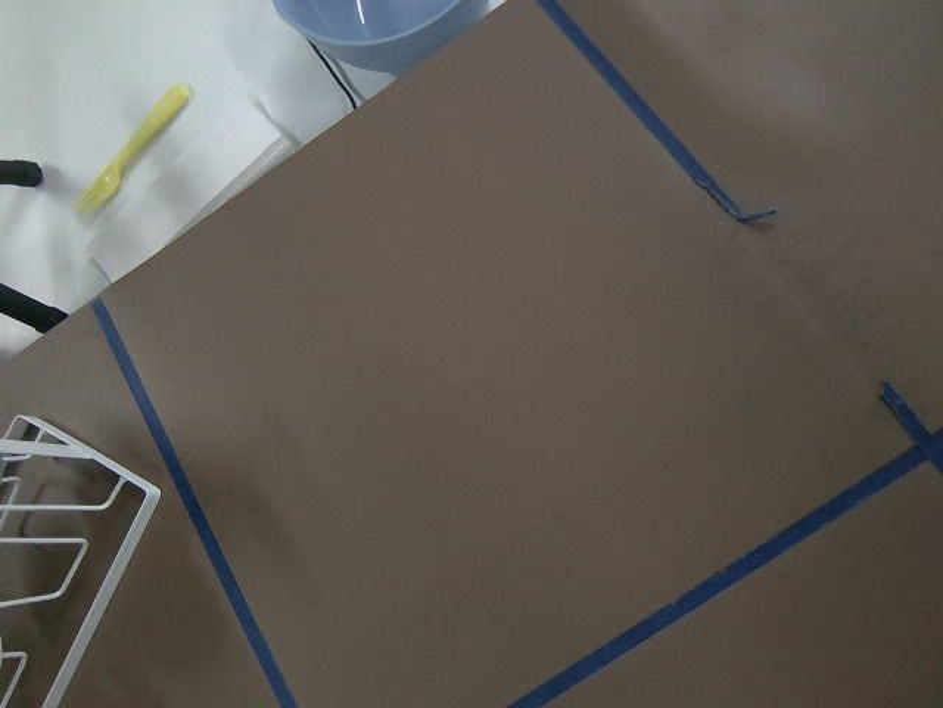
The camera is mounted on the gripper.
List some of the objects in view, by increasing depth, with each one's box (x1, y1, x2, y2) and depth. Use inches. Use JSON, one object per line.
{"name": "white wire dish rack", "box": [0, 414, 159, 708], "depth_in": 19.9}
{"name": "white paper sheet", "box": [88, 102, 292, 282], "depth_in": 25.0}
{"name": "yellow plastic fork", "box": [75, 84, 190, 212], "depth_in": 26.1}

